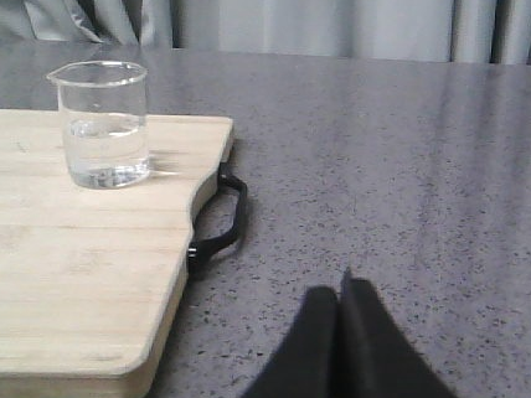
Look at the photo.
[request] Determine the left-right offset of the black handle at column 204, row 249 from the fingertips.
[reply] 6.5 cm to the left.
[request] What depth would a depth sensor at the camera report for the black handle at column 204, row 249?
[reply] Around 29.3 cm.
